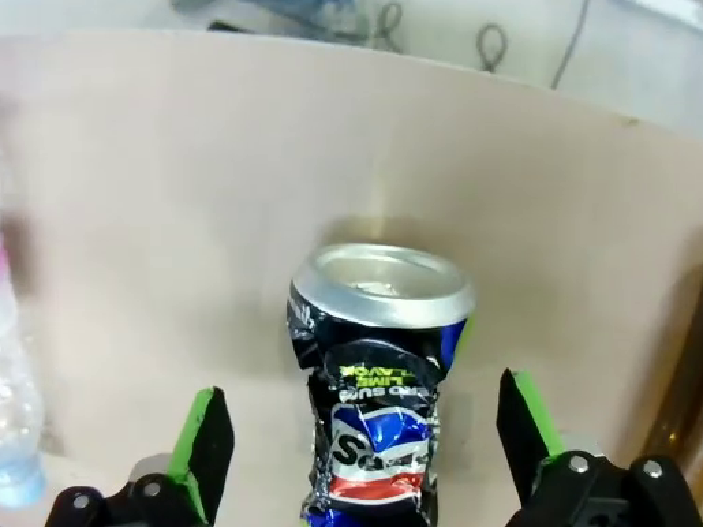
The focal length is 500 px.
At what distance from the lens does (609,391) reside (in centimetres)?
15.6

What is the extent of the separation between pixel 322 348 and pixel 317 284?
0.63 inches

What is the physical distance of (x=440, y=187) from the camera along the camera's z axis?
0.139m

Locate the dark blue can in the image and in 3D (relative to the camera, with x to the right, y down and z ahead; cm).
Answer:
[381, 392], at (0.7, 3.2, 12.0)

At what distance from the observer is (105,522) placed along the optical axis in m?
0.084

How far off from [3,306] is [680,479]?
20.8cm

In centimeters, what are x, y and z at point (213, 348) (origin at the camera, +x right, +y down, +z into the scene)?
(-4.7, 2.9, 16.2)

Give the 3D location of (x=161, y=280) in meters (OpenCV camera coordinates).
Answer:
(-0.062, 0.005, 0.155)

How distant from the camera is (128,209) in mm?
147

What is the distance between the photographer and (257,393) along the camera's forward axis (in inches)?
6.56

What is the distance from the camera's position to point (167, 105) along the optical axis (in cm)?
13.5

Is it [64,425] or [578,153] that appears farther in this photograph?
[64,425]

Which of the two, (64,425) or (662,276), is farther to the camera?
(64,425)

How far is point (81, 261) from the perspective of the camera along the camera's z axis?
15.5cm

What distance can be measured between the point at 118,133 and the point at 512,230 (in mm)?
124

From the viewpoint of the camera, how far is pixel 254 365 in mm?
162

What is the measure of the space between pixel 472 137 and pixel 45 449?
0.743 feet
